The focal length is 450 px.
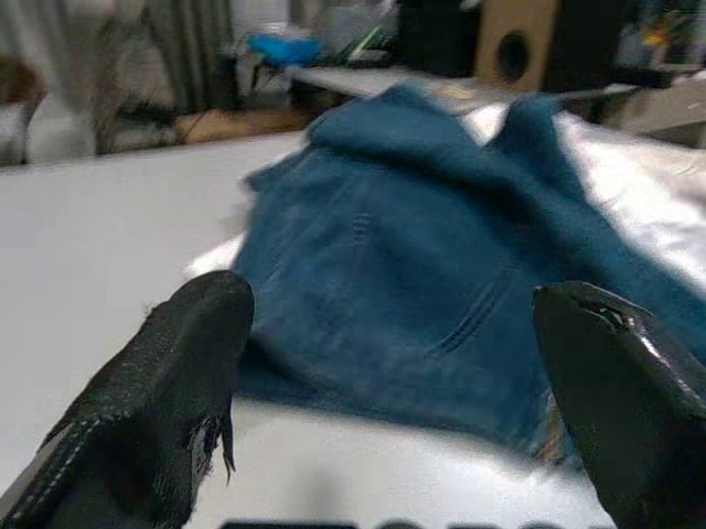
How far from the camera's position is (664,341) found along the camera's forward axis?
68 millimetres

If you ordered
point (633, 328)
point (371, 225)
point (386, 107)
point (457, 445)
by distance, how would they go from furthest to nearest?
point (386, 107) > point (371, 225) > point (457, 445) > point (633, 328)

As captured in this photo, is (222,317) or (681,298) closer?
(222,317)

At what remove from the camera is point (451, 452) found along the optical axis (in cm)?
20.8

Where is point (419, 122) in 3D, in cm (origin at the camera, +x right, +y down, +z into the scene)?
(5.0, -11.1, 34.9)

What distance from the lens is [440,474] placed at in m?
0.199

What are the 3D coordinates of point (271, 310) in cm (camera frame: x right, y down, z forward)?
(-4.3, 2.4, 23.5)

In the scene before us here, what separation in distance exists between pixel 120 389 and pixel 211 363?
19 millimetres

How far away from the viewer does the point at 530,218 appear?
26.5cm

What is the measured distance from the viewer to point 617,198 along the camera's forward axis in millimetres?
367

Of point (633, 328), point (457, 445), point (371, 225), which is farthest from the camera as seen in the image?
point (371, 225)

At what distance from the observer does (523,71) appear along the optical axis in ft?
3.303

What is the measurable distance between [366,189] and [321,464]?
17.3cm

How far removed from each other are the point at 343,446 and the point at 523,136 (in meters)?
0.259

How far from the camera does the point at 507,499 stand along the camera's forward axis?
7.49 inches

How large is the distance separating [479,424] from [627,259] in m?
0.120

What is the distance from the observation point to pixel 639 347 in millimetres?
67

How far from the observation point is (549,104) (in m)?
0.336

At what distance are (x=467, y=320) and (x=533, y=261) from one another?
0.053 m

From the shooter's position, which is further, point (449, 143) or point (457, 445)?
point (449, 143)

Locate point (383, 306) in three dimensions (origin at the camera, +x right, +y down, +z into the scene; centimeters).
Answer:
(1.6, 2.4, 25.8)

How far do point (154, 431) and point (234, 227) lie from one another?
33.8 cm
